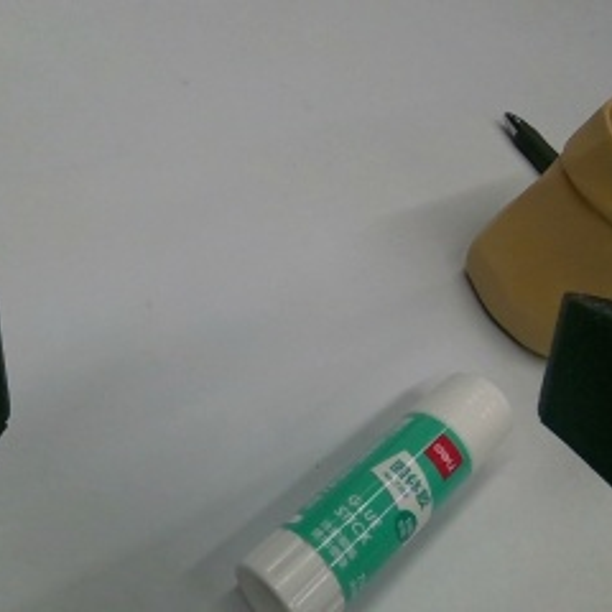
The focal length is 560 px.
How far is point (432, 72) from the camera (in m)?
0.338
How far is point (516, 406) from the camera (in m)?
0.202
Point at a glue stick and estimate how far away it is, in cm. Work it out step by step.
Position in the image: (378, 498)
Endpoints: (347, 470), (411, 535)
Apparent size = sqrt((411 - 347)^2 + (535 - 470)^2) = 91 px
Physical size ≈ 2.3 cm
Distance = focal length * physical size / apparent size = 560 * 2.3 / 91 = 14.2 cm
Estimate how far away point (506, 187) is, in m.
0.282
